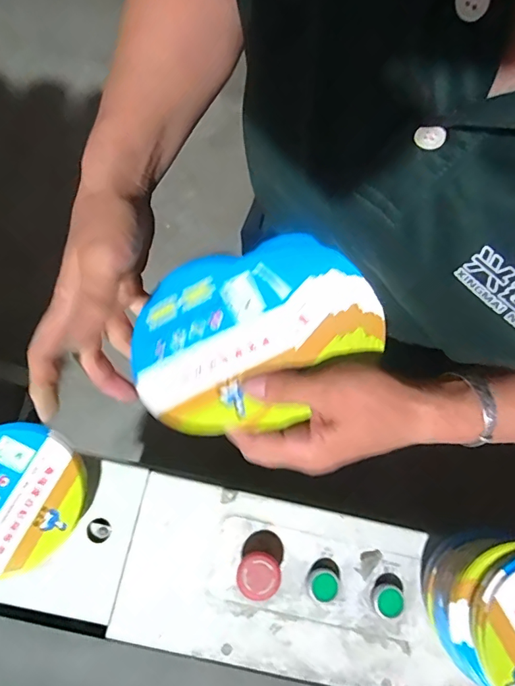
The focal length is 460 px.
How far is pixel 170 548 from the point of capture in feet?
1.360

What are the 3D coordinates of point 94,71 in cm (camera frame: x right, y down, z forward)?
(-51.9, -86.5, 145.3)

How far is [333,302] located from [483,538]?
252 millimetres

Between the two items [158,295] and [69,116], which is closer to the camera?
[158,295]

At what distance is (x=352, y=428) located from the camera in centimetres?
27.1

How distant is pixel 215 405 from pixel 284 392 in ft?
0.158

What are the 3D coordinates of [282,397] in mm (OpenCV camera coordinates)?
(15, 33, 277)

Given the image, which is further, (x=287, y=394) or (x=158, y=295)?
(x=158, y=295)

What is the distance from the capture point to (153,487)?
424 mm

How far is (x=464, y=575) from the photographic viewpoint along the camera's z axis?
348 mm

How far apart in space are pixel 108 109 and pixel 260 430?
222 mm

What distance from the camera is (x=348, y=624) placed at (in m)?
0.405

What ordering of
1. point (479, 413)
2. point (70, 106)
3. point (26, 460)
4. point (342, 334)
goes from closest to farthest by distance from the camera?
point (479, 413)
point (342, 334)
point (26, 460)
point (70, 106)

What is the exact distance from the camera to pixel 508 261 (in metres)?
0.195

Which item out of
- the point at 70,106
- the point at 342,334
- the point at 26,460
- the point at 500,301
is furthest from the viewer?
the point at 70,106

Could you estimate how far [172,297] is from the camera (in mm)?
315

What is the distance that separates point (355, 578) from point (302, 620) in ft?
0.195

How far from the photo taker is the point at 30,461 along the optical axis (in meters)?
0.388

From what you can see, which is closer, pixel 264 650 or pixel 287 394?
pixel 287 394

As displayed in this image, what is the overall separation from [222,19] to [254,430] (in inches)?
10.99

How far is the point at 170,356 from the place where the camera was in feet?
0.999

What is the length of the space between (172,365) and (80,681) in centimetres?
31.0

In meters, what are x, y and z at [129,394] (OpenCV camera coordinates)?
(-0.090, 0.036, 0.322)
